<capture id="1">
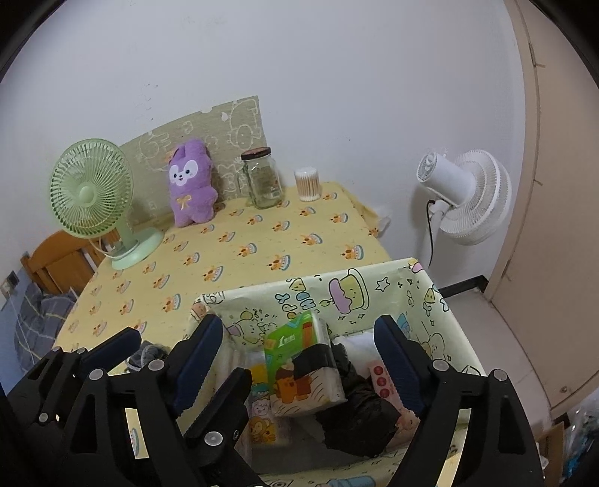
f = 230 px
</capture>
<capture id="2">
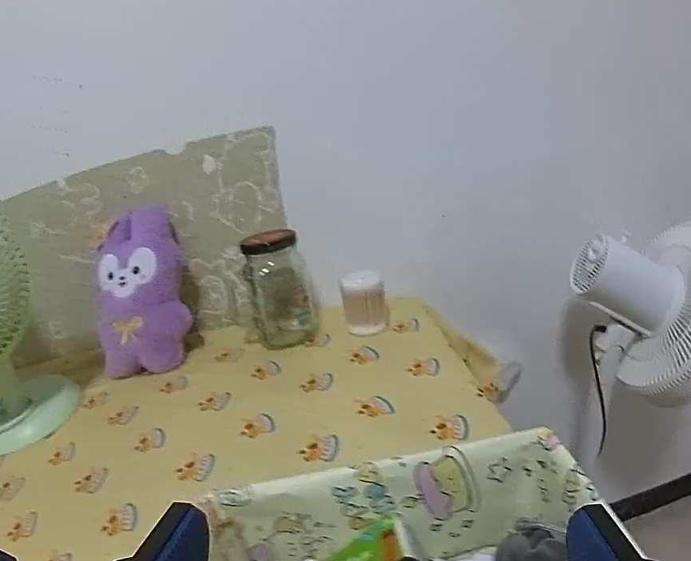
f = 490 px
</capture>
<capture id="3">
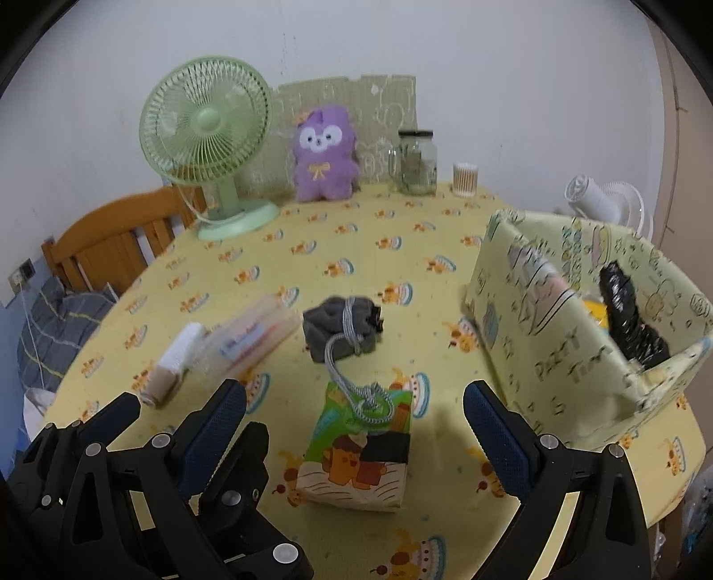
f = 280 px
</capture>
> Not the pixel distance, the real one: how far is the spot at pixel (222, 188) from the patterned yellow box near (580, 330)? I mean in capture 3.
54.3 centimeters.
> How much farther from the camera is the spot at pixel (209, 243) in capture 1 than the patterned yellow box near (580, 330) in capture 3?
37.5 centimeters.
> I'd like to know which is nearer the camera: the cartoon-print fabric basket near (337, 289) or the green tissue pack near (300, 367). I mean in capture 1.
The green tissue pack.
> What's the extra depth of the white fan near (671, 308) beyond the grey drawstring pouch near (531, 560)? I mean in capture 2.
40.8 centimeters.
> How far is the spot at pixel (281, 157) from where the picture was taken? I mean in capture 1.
58.8 centimeters.
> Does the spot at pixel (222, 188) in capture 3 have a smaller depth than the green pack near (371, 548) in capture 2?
Nope.
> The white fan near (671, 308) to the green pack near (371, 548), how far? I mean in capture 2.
59.2 centimeters.
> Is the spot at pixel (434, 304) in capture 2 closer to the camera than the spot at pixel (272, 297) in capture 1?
Nope.
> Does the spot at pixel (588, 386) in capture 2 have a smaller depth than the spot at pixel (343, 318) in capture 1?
Nope.
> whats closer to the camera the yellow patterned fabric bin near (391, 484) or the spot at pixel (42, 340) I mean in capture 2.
The yellow patterned fabric bin near (391, 484).
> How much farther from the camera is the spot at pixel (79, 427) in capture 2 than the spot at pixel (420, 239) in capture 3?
14.4 centimeters.
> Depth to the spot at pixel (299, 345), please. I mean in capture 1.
15.4 centimeters.
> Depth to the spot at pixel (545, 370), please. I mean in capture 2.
82.8 centimeters.
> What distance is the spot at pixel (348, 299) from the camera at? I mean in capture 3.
20.3 centimeters.
